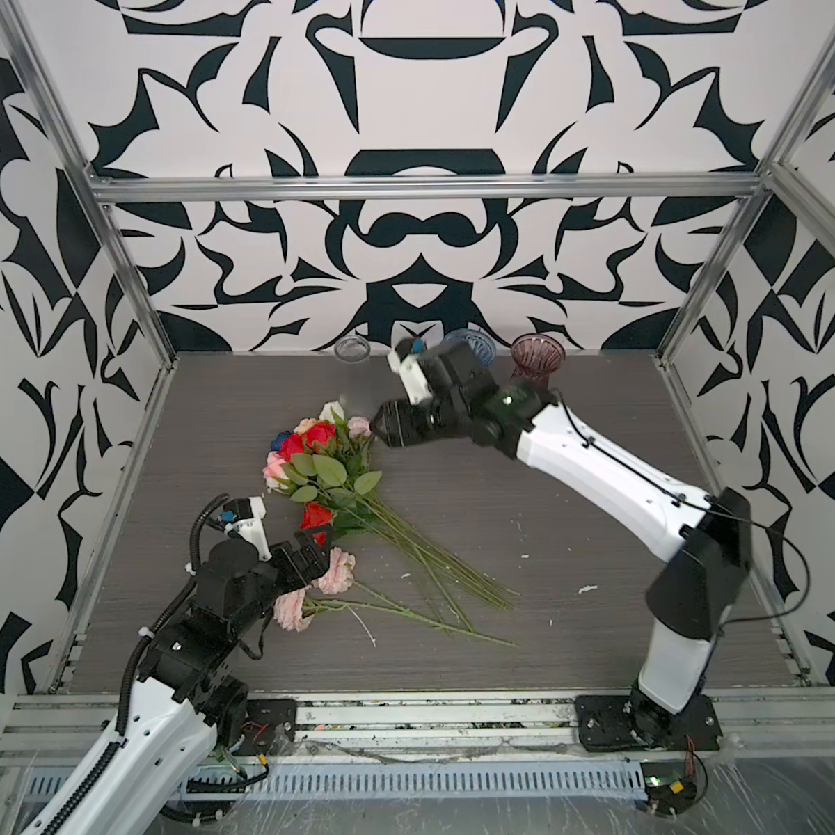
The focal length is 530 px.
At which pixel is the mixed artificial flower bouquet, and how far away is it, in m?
(376, 559), 0.918 m
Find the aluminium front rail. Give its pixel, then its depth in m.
(33, 731), 0.770 m
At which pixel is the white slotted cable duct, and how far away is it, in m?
(588, 778), 0.718 m
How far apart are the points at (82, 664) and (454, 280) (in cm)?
97.0
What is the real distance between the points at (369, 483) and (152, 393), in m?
0.648
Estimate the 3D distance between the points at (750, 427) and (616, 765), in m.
0.653
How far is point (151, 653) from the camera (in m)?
0.569
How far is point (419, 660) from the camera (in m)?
0.821
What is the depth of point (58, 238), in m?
0.895
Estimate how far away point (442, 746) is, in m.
0.745
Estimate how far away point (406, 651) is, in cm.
83.3
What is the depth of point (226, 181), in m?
0.962
